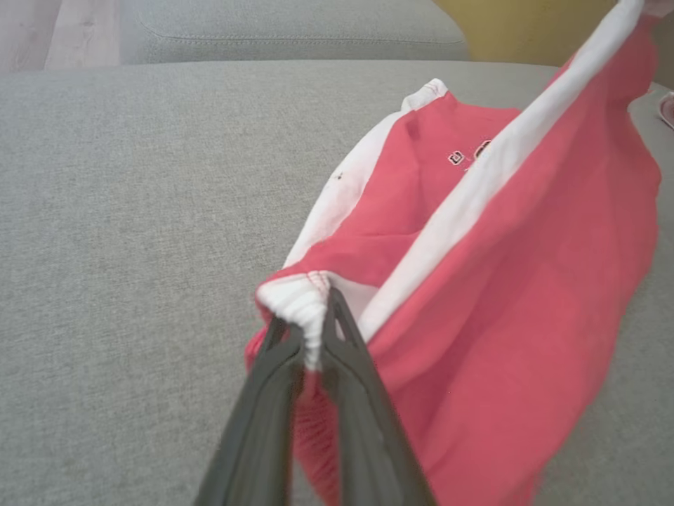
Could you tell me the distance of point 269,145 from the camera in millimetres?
238

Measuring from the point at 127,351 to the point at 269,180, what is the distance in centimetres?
12.6

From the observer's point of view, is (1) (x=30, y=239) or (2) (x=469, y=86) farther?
(2) (x=469, y=86)

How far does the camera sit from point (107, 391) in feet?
0.426

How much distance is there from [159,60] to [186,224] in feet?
1.200

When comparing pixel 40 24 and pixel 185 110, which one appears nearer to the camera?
pixel 185 110

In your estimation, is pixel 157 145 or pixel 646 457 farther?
pixel 157 145

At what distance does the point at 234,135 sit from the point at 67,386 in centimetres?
18.0

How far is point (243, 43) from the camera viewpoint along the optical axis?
0.450m

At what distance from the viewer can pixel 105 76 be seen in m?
0.272

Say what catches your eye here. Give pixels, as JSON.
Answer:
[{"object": "printed leg", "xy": [423, 161]}]

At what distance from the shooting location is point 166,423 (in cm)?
12.8

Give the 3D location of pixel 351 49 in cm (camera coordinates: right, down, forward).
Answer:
(2.0, -29.8, 51.5)

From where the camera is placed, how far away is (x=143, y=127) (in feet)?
0.758

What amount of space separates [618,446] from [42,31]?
1.561 m

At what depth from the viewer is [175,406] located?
0.132m

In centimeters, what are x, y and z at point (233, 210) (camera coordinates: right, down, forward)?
(-6.0, -2.5, 19.6)

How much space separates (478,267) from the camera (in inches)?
5.17
